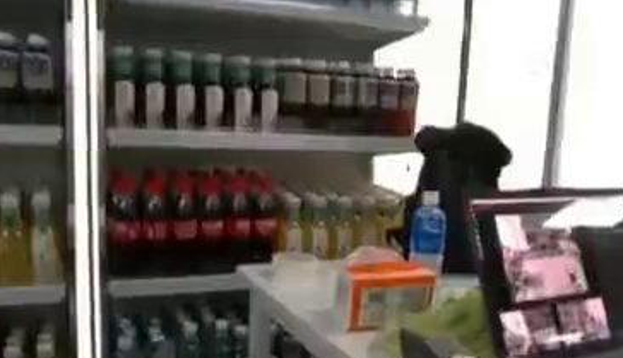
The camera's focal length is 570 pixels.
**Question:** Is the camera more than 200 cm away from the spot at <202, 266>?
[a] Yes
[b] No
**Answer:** [b]

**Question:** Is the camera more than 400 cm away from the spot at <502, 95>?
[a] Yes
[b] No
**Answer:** [b]

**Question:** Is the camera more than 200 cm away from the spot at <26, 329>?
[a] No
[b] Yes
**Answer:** [a]

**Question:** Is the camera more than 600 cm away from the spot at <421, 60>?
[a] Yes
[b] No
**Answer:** [b]

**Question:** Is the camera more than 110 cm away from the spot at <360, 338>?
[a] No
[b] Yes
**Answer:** [a]

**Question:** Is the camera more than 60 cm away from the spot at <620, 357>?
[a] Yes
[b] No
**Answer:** [a]

